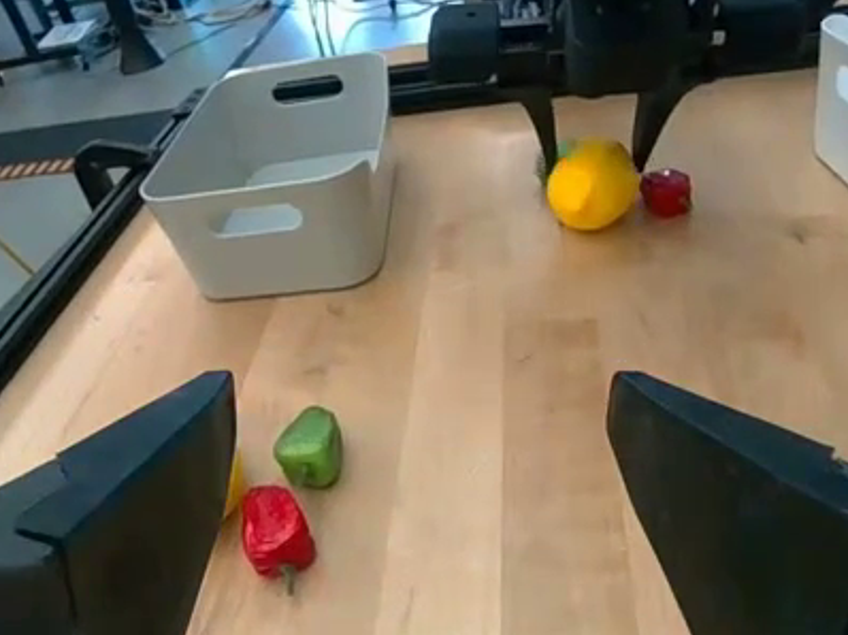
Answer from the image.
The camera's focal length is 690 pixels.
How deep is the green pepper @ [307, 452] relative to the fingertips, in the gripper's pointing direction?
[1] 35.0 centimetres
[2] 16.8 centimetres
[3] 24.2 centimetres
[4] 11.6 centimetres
2
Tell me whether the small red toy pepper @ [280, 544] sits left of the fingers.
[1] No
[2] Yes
2
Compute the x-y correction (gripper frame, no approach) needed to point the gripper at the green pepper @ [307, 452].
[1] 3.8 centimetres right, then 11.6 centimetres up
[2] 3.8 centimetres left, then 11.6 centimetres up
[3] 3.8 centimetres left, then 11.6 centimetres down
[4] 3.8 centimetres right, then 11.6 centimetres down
3
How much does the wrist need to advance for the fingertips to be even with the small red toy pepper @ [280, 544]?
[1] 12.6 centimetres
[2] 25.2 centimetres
1
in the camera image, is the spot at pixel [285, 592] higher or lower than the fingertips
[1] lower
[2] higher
1
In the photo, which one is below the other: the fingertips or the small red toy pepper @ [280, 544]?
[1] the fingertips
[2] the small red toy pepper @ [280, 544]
2
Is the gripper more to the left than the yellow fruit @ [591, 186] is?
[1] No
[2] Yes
2
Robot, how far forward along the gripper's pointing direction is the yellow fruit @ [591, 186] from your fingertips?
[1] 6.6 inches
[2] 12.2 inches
2
